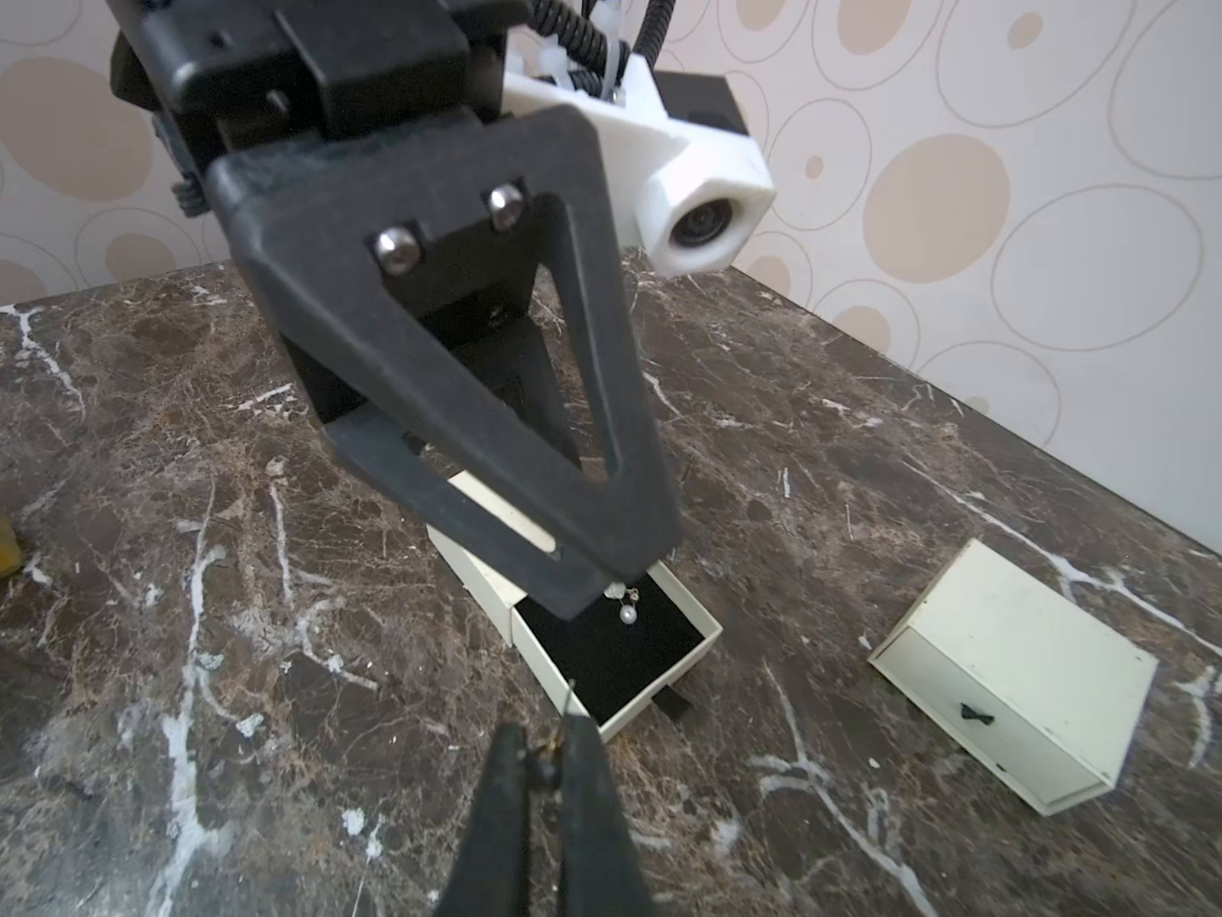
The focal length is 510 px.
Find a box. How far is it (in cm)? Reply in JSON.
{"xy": [1028, 679], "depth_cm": 21.7}
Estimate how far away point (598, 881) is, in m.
0.061
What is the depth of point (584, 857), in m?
0.064
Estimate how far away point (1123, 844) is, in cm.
21.1
